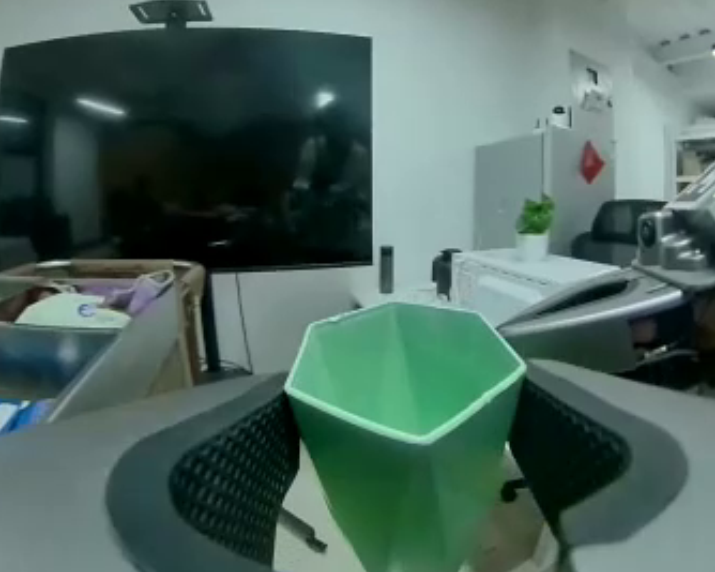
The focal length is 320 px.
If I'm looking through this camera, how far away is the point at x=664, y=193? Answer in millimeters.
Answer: 2435 mm
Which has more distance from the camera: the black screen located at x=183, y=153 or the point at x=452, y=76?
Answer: The point at x=452, y=76
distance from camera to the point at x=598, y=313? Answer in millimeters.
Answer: 132 mm
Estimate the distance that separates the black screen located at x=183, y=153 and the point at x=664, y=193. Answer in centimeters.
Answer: 411.4 cm
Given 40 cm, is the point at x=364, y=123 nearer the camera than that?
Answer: No
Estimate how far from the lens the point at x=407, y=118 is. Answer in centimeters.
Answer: 145.7 cm
